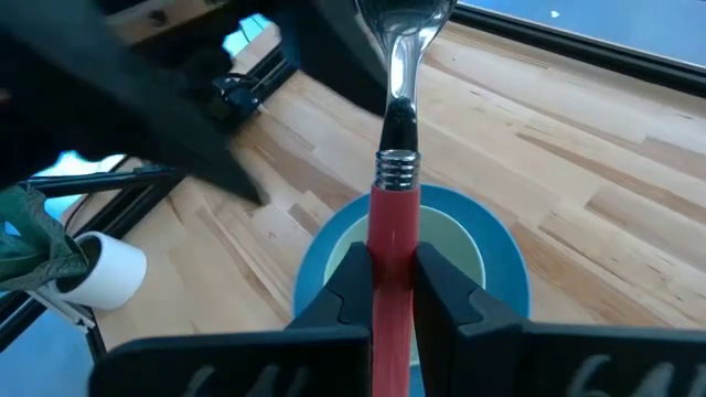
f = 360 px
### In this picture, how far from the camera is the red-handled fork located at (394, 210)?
The camera is 9.7cm from the red-handled fork located at (394, 210).

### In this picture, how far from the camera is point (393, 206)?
The camera is 9.7cm from point (393, 206).

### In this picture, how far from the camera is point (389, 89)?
The camera is 9.6cm from point (389, 89).

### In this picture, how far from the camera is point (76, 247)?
The camera is 48.2cm from point (76, 247).

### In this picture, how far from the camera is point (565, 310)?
The camera is 34.5cm from point (565, 310).

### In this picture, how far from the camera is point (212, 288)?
The camera is 49.2cm from point (212, 288).

